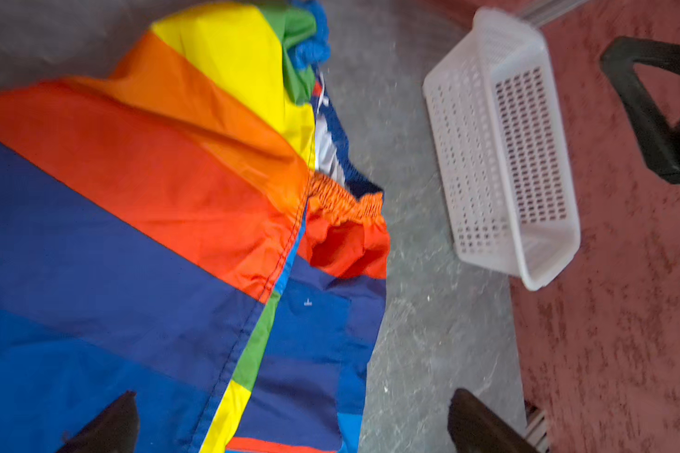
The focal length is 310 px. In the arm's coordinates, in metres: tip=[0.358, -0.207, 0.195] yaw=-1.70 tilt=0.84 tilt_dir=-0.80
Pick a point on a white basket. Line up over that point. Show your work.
White basket: pixel (491, 96)
Going straight down, the gripper lands at: (168, 342)
Offset right in the image ≈ 0.349 m
Offset up in the image ≈ 0.248 m
Image right, in the arm's axes = (cos(yaw), sin(yaw)) = (cos(-1.70), sin(-1.70)) = (-0.129, -0.992)
Image up, in the arm's axes = (-sin(yaw), cos(yaw)) = (0.992, -0.129)
Move = offset right × image right + offset up × image up = 0.349 × (-0.129, -0.992) + 0.248 × (0.992, -0.129) = (0.201, -0.378) m
New position = tip + move = (0.358, -0.207) + (0.201, -0.378) = (0.559, -0.585) m
Distance to move = √(0.201² + (-0.378)²) = 0.428 m
Lined up already (within 0.02 m)? 0.428 ≥ 0.02, so no
